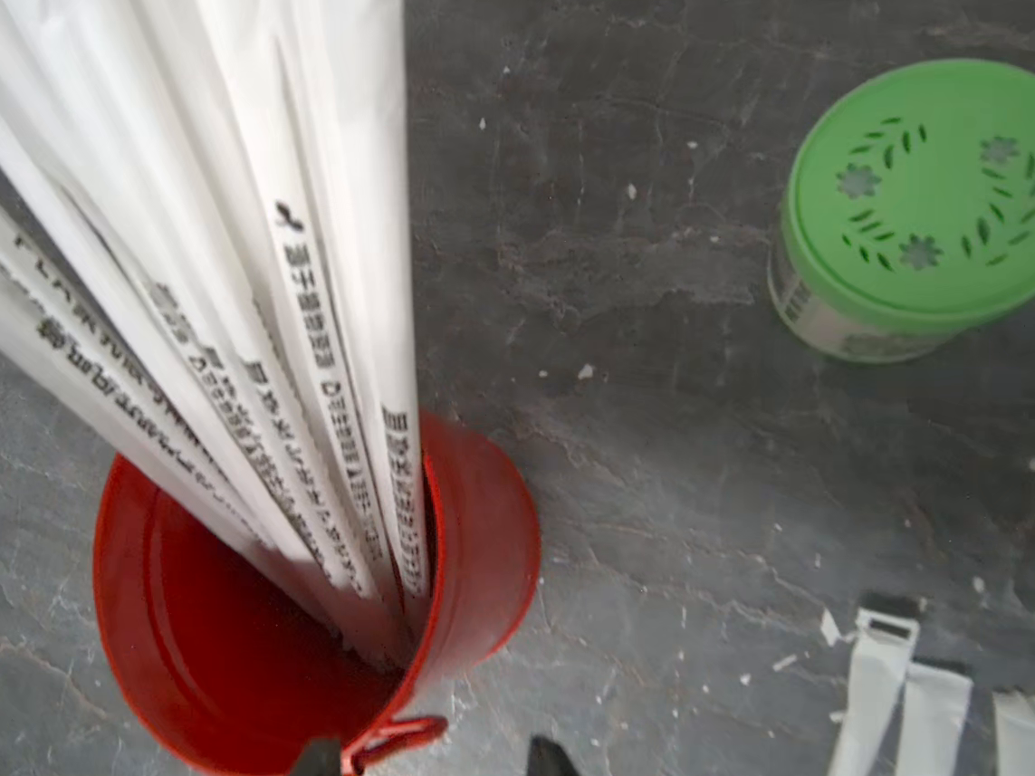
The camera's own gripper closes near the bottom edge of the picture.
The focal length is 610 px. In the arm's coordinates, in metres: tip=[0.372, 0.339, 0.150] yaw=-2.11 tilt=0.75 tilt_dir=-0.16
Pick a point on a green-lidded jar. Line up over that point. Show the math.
Green-lidded jar: pixel (939, 196)
Where the gripper would land: (562, 656)
Gap right in the image ≈ 0.109 m
Gap up in the image ≈ 0.118 m
Image right, in the arm's axes = (cos(yaw), sin(yaw)) = (cos(-2.11), sin(-2.11)) = (-0.513, -0.858)
Image up, in the arm's axes = (-sin(yaw), cos(yaw)) = (0.858, -0.513)
Move = gap right · image right + gap up · image up = 0.109 · (-0.513, -0.858) + 0.118 · (0.858, -0.513) = (0.045, -0.154) m
Goal = tip + move = (0.372, 0.339) + (0.045, -0.154) = (0.417, 0.185) m
Length of the move = √(0.045² + (-0.154)²) = 0.160 m
Lined up to begin with (within 0.02 m)? 0.160 ≥ 0.02, so no
